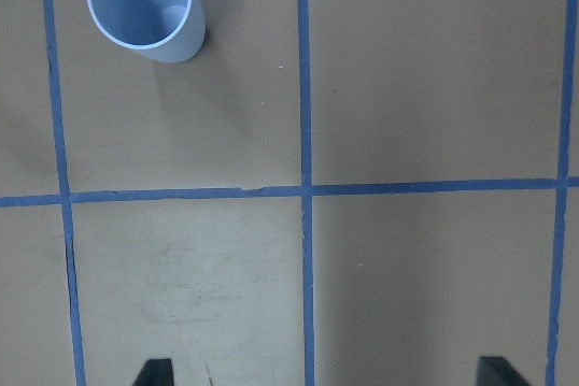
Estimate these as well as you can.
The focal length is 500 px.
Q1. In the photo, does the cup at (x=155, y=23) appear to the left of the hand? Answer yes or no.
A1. Yes

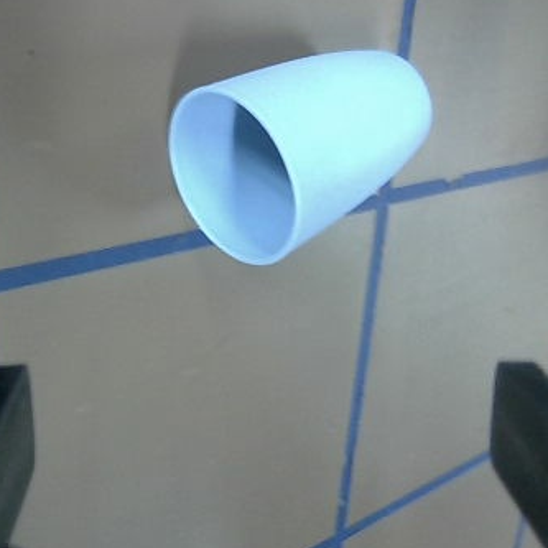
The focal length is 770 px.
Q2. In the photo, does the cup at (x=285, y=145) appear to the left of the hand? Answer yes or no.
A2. No

